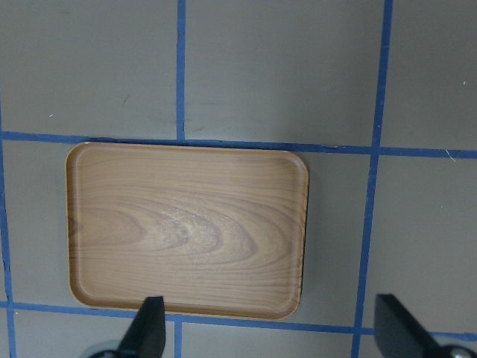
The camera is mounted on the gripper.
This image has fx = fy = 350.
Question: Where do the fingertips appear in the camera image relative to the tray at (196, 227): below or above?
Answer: below

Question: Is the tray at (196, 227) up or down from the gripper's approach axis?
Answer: down

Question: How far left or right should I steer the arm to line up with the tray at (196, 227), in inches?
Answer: left 2.9 in

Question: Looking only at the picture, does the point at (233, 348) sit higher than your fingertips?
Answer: no

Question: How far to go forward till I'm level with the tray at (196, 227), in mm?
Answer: 294 mm

